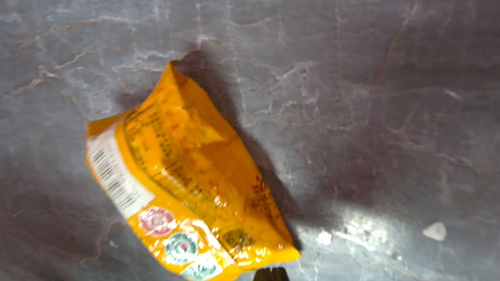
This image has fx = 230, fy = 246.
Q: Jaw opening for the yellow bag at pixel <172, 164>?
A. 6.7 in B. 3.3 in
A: B. 3.3 in
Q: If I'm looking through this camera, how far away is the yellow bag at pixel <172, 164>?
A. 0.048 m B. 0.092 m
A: B. 0.092 m
